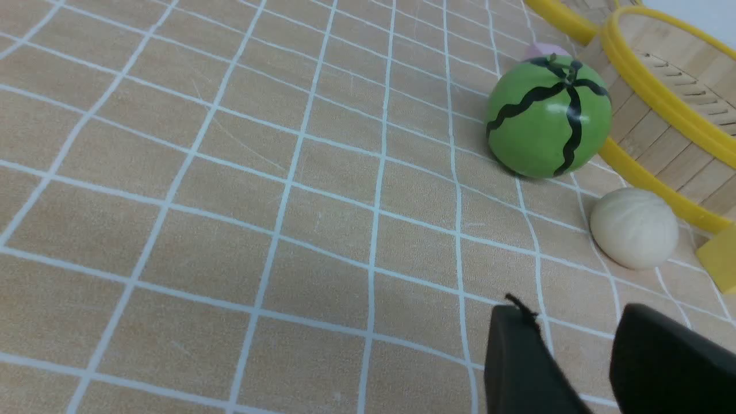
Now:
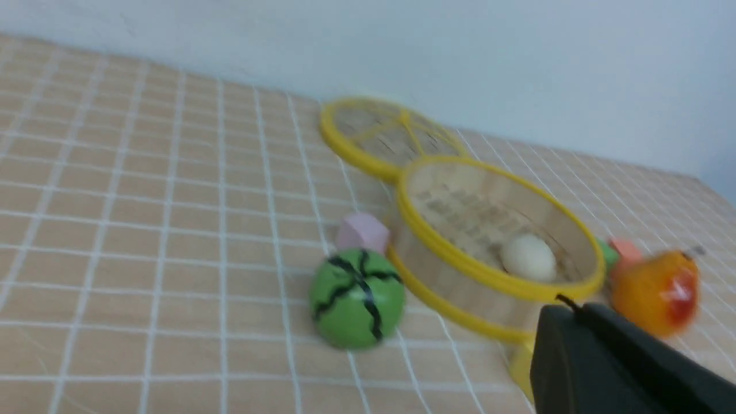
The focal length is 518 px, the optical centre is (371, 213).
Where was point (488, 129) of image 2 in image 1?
[695, 18]
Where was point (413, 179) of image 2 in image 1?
[620, 21]
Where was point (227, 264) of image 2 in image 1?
[393, 60]
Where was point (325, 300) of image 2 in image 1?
[518, 102]
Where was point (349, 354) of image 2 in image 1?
[517, 180]
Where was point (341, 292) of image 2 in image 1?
[540, 96]
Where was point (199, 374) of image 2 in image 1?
[356, 147]
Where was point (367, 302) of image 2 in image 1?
[570, 115]
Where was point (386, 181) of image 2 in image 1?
[572, 38]
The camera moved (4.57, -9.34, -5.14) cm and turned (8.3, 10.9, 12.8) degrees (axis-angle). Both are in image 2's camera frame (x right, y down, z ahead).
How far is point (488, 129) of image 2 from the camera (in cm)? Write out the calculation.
Match in image 1: (695, 18)
Lens distortion: small
Without the rotation = (695, 18) rotated by (-8.3, -10.9, -12.8) degrees = (525, 64)
Shift in y = 64 - 129 = -65 px
Pixels from centre = 64 - 213 = -149 px
Depth = (focal length · move down - pixels from centre · move ahead) / shift = (518 · (-9.34) - (-149) · (-5.14)) / (-65) = (-4838.12 - 765.86) / (-65) = -5603.98 / (-65) = 86.2 cm
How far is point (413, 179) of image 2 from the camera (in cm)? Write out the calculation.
Match in image 1: (620, 21)
Lens distortion: small
Without the rotation = (620, 21) rotated by (-8.3, -10.9, -12.8) degrees = (465, 77)
Shift in y = 77 - 179 = -102 px
Pixels from centre = 77 - 213 = -136 px
Depth = (focal length · move down - pixels from centre · move ahead) / shift = (518 · (-9.34) - (-136) · (-5.14)) / (-102) = (-4838.12 - 699.04) / (-102) = -5537.16 / (-102) = 54.3 cm
